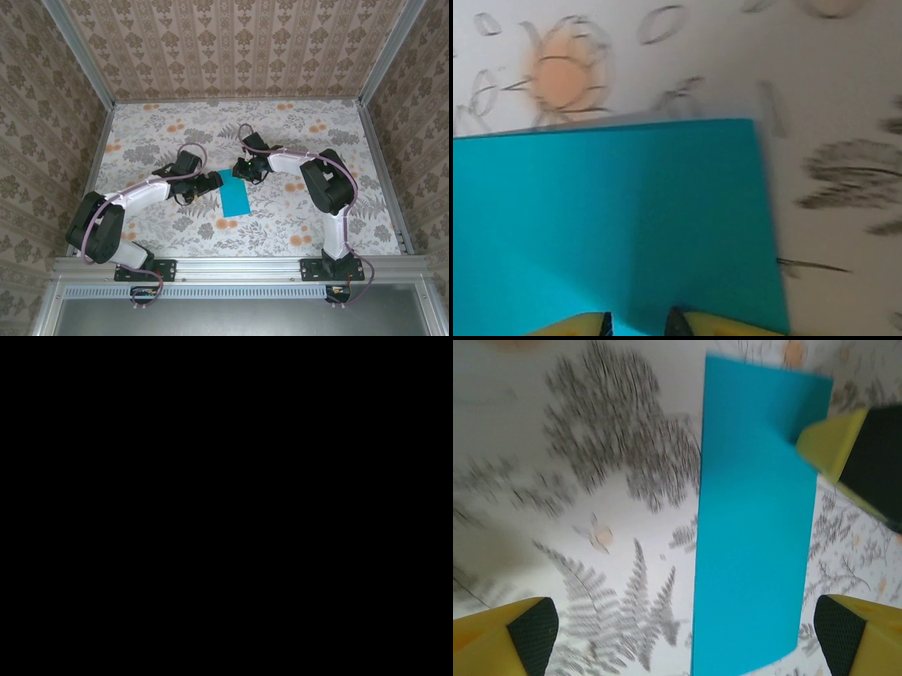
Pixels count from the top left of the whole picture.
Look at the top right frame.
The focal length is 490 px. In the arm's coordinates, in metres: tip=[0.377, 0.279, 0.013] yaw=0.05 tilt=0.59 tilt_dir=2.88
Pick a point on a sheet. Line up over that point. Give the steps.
Sheet: at (589, 222)
Spot straight below the gripper: (653, 327)
Offset right in the picture ≈ -0.014 m
Offset up in the picture ≈ 0.020 m
Picture right, in the arm's axes = (cos(yaw), sin(yaw)) = (cos(0.05), sin(0.05)) = (0.999, 0.050)
Picture up, in the arm's axes = (-sin(yaw), cos(yaw)) = (-0.050, 0.999)
Move = offset right × picture right + offset up × picture up = -0.014 × (0.999, 0.050) + 0.020 × (-0.050, 0.999) = (-0.015, 0.019) m
New position = tip + move = (0.377, 0.279) + (-0.015, 0.019) = (0.362, 0.298) m
Distance to move = √((-0.015)² + 0.019²) = 0.024 m
Lined up to begin with (within 0.02 m)? 0.024 ≥ 0.02, so no
